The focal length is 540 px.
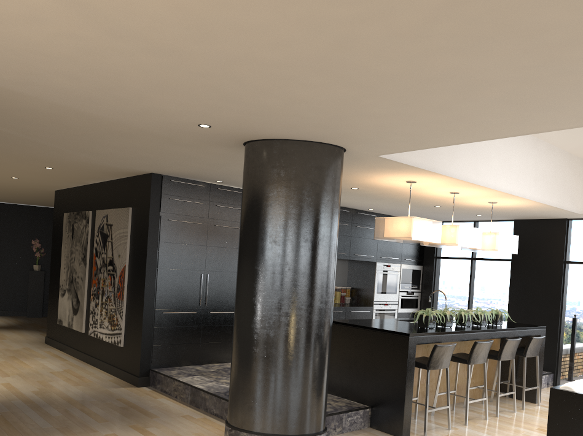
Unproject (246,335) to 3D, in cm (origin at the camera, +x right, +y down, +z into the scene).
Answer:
(-39, 102, 462)

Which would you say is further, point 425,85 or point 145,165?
point 145,165

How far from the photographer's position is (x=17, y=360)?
794 centimetres

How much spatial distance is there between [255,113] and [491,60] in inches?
68.8

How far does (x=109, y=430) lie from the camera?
4.96 m

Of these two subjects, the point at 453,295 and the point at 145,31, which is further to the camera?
the point at 453,295

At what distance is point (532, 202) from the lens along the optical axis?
7.29m

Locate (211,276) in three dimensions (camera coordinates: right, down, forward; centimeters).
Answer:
(-111, 82, 748)

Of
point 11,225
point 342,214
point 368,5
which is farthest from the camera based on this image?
point 11,225

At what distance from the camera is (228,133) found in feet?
15.2

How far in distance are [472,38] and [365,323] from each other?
13.5ft

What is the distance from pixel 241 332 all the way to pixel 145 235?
2805 millimetres

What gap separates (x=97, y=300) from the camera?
7.86m

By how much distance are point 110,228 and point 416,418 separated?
15.9 feet

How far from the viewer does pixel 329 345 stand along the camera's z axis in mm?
4714

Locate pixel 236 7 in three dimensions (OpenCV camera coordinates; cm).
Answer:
(-23, -88, 239)

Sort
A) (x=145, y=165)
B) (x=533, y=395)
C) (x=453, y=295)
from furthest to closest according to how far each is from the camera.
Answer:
(x=453, y=295)
(x=533, y=395)
(x=145, y=165)

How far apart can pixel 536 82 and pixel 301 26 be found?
4.43 ft

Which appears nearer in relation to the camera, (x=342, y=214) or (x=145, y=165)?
(x=145, y=165)

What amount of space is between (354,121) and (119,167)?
3.77 metres

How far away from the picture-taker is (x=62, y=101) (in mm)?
4016

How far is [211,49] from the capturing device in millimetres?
2857

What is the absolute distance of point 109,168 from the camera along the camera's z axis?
22.6 feet
